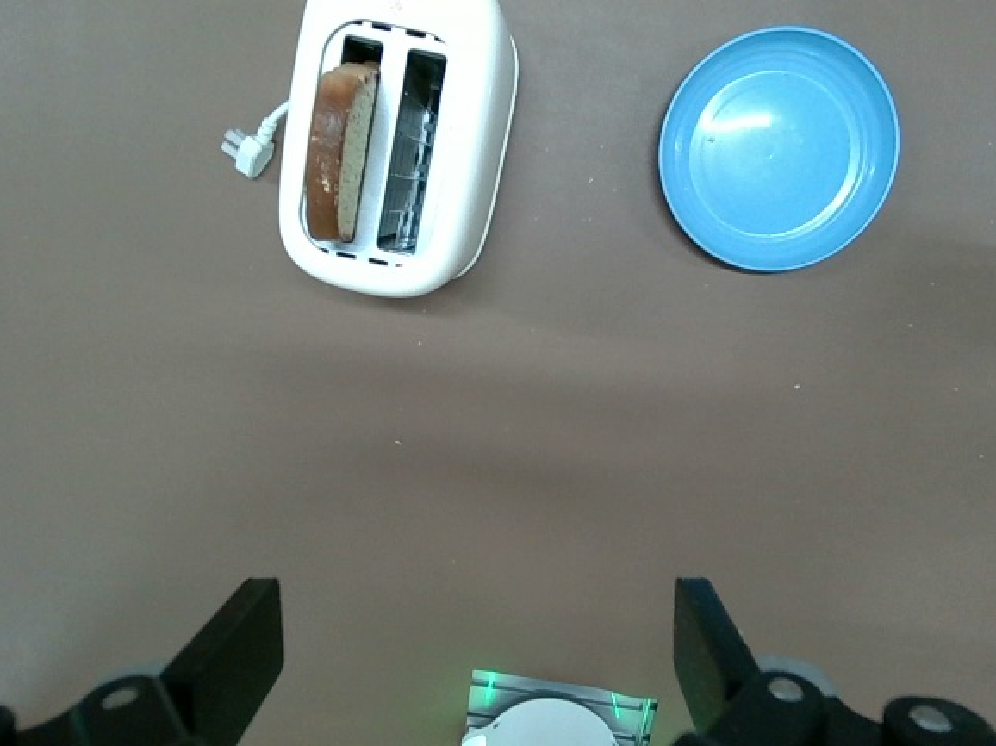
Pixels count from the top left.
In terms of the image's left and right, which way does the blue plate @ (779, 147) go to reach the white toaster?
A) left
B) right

A)

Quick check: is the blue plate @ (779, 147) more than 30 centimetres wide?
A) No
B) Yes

A)

